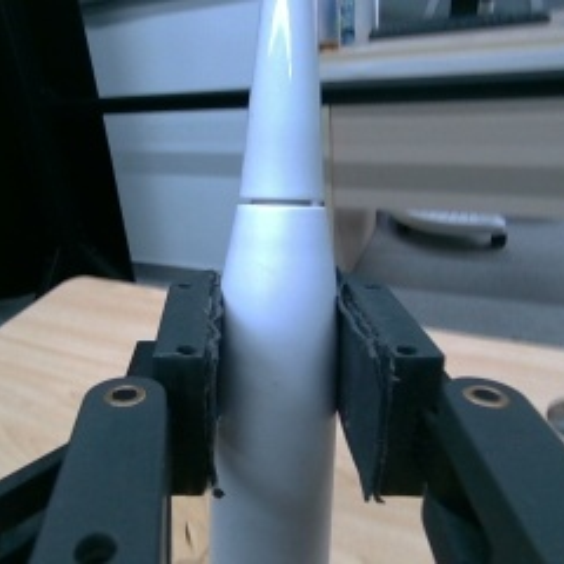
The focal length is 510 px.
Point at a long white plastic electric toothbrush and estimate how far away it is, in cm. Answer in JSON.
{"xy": [276, 377], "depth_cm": 9.3}
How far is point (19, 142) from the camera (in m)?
1.387
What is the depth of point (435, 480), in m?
0.071
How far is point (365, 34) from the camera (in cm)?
142.1
